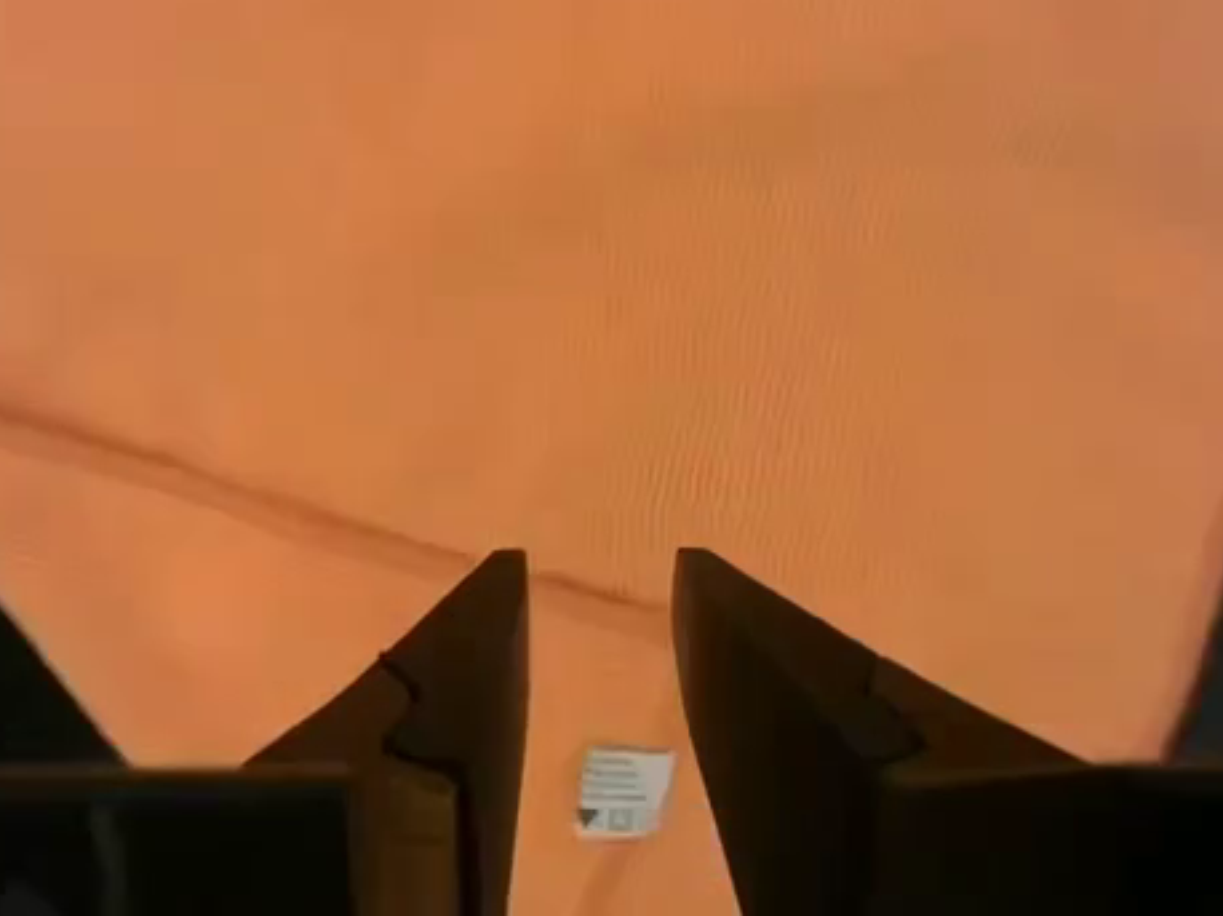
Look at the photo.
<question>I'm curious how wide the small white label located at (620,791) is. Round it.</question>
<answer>about 2cm</answer>
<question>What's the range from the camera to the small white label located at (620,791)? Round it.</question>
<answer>about 20cm</answer>
